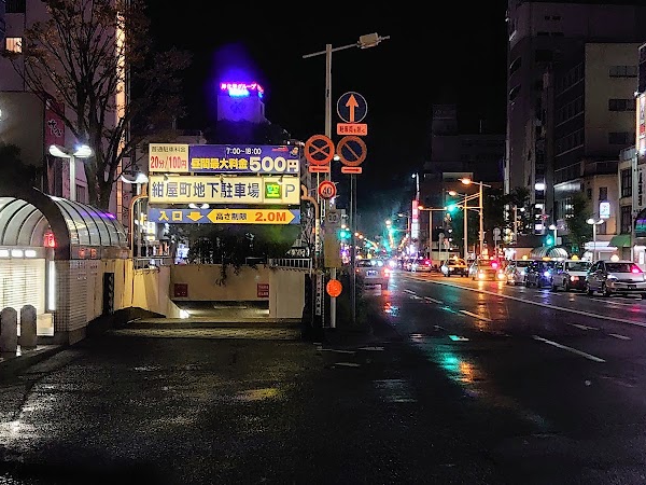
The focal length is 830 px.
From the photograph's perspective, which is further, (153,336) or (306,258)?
(306,258)

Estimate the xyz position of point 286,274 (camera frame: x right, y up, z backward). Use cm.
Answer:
(-133, -118, -3093)

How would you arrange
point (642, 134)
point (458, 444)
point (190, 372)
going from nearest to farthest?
1. point (458, 444)
2. point (190, 372)
3. point (642, 134)

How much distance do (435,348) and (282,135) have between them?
201ft

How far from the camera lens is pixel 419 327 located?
69.5 feet

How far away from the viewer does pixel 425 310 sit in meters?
27.3

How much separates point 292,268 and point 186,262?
8.47 meters

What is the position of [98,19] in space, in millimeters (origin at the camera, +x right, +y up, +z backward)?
(-7184, 7124, -26962)

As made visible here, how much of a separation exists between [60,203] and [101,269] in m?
2.29

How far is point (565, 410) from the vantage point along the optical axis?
31.0ft

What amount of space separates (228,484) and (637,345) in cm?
1181

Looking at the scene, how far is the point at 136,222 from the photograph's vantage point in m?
27.1

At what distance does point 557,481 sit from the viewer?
21.4 ft

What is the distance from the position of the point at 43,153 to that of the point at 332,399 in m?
25.3

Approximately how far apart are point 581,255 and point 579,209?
407cm

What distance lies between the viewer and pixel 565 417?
903 cm

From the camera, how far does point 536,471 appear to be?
6819 mm

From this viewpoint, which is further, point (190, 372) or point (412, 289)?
point (412, 289)

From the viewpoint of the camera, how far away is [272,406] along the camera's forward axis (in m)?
9.99

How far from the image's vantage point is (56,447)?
7.92m

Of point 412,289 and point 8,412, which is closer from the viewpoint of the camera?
point 8,412

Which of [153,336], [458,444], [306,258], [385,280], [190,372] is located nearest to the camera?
[458,444]

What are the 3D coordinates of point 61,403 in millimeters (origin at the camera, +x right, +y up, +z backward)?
(-3200, -1976, -10345)
